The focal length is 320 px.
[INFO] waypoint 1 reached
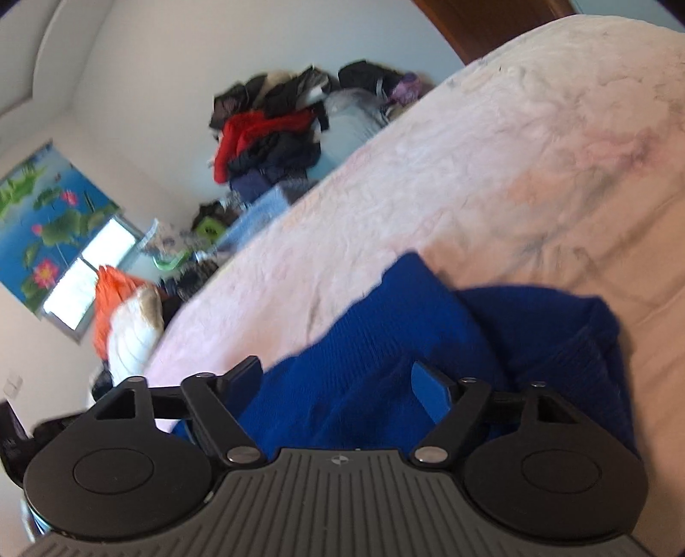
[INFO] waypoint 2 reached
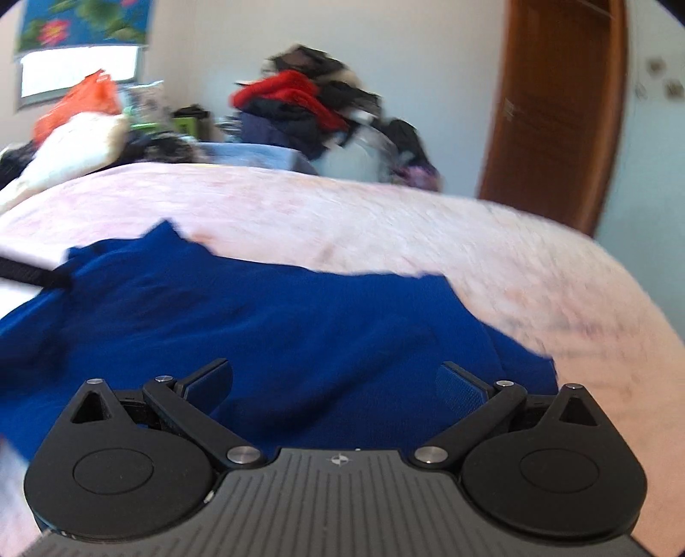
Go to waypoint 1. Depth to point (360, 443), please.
14.3 cm
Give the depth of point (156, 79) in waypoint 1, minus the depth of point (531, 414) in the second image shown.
175.9 cm
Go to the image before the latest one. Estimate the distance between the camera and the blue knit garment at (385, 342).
16.9 cm
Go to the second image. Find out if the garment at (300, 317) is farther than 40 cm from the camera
no
